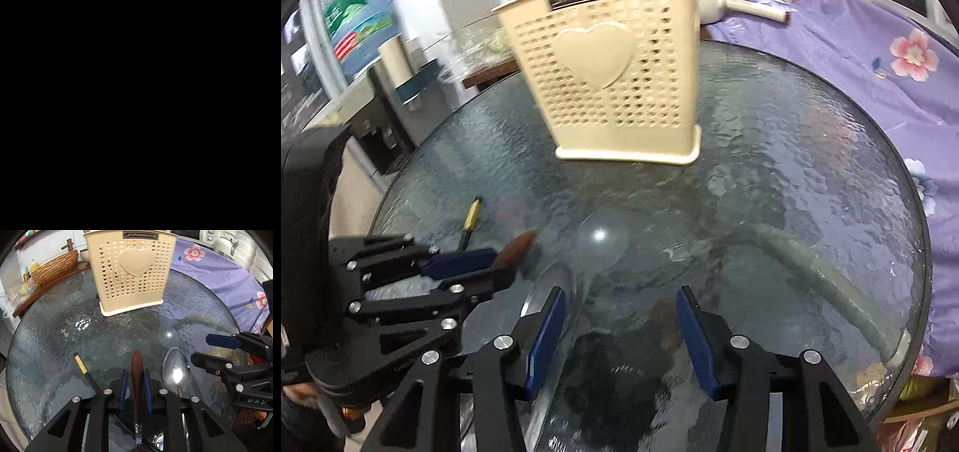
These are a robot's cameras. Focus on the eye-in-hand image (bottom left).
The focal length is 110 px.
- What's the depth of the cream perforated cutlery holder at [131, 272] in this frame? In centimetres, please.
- approximately 13.3 cm
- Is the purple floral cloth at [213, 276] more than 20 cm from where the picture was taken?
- yes
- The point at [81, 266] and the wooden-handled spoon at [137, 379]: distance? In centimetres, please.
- approximately 77.3 cm
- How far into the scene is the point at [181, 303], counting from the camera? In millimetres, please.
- approximately 227 mm
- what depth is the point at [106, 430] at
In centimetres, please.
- approximately 4.6 cm
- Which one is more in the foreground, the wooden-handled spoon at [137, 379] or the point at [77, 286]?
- the wooden-handled spoon at [137, 379]
